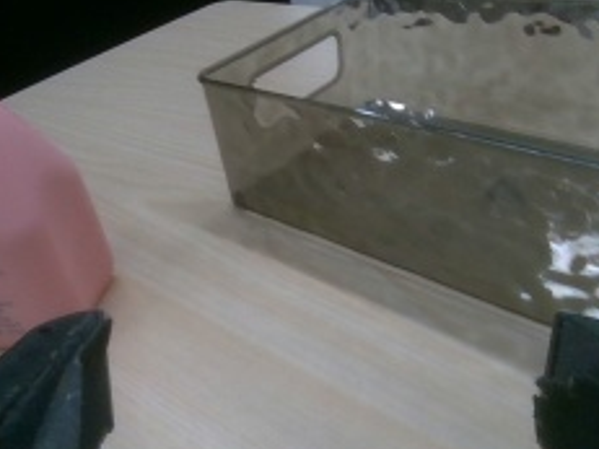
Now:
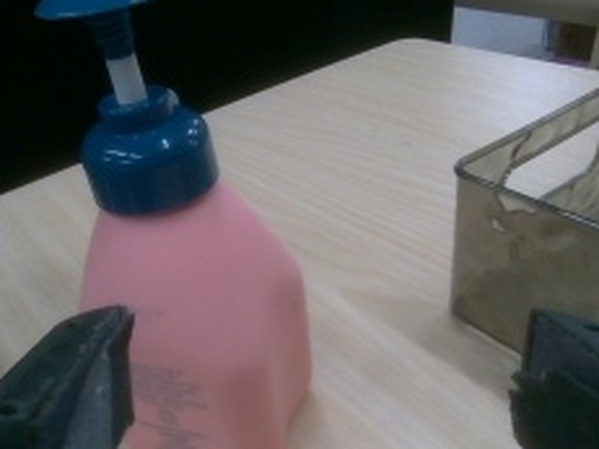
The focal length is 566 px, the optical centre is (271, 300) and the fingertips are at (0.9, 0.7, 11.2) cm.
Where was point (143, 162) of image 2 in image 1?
out of view
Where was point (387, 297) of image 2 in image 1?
[184, 202]
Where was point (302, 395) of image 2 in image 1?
[107, 278]
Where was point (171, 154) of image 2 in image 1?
out of view
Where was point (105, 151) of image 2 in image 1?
out of view
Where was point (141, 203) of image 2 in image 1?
out of view
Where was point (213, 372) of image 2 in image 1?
[0, 241]
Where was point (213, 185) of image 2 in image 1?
out of view
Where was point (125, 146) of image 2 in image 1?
out of view
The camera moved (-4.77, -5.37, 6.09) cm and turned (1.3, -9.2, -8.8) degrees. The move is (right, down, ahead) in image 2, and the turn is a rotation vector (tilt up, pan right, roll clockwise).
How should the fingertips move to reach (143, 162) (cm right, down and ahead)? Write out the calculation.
Same point in image 1: out of view, so can't triangulate
Estimated depth ≈ 15.0 cm
Right of the camera = (x − centre x) × depth / focal length = (143 − 271) × 15.0 / 566 = -3.4 cm
Down from the camera = (y − centre y) × depth / focal length = (162 − 300) × 15.0 / 566 = -3.7 cm
From the fingertips = (right, down, depth) − fingertips = (-3.4, -3.7, 15.0) − (0.9, 0.7, 11.2) = (-4.3, -4.4, 3.8) cm
Would the fingertips close on that exact spot? no
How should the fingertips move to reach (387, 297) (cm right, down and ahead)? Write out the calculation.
Same point in image 1: (184, 202)
Lens distortion: small
Without the rotation = (184, 202) rotated by (-1.3, 9.2, 8.8) degrees = (290, 211)
Parallax in x = 290 − 387 = -97 px
Pixels from centre = 290 − 271 = 19 px
Depth = (focal length × move right − pixels from centre × move ahead) / parallax = (566 × (-4.77) − 19 × 6.09) / (-97) = (-2699.82 − 115.71) / (-97) = -2815.53 / (-97) = 29.0 cm
Right of the camera = (x − centre x) × depth / focal length = (387 − 271) × 29.0 / 566 = 5.9 cm
Down from the camera = (y − centre y) × depth / focal length = (297 − 300) × 29.0 / 566 = -0.2 cm
From the fingertips = (right, down, depth) − fingertips = (5.9, -0.2, 29.0) − (0.9, 0.7, 11.2) = (5.0, -0.9, 17.8) cm
Would the fingertips close on that exact spot? no
